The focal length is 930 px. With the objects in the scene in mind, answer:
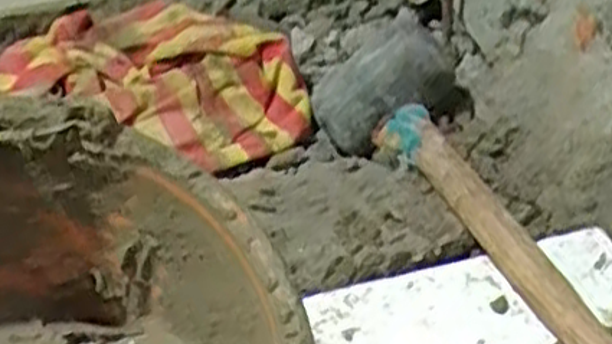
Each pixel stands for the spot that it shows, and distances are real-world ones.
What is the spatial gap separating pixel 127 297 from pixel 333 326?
13.0 cm

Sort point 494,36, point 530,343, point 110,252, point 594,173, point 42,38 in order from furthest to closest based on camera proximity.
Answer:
1. point 42,38
2. point 494,36
3. point 594,173
4. point 530,343
5. point 110,252

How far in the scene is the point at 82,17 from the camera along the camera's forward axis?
747mm

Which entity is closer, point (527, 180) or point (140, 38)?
point (527, 180)

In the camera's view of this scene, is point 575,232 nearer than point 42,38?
Yes

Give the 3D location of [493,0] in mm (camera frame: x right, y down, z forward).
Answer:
(129, -118, 644)

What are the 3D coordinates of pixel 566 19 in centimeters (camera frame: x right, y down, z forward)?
(16.7, -9.8, 59.7)

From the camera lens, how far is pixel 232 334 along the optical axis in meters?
0.42

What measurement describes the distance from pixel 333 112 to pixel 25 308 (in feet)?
0.81

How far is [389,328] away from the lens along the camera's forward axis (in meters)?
0.55

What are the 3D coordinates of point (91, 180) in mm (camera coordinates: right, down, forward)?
(-102, 4, 440)

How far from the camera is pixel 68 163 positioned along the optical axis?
44.1cm

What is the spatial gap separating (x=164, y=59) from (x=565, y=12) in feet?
0.94

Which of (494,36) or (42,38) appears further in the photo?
(42,38)

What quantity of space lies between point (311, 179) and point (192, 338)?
8.33 inches

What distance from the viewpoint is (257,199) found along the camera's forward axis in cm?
61.3

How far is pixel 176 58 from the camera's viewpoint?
2.266ft

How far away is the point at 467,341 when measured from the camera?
0.53 meters

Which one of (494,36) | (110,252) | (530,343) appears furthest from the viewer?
(494,36)

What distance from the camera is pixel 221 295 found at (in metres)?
0.42

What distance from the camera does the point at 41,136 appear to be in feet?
1.39

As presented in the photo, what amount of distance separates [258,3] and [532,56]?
0.798 ft

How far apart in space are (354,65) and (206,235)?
0.817ft
